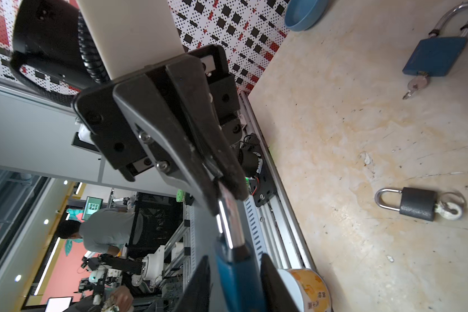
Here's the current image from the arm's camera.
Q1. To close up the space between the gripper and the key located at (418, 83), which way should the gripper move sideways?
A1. right

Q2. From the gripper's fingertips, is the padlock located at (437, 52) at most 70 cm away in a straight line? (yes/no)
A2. Yes.

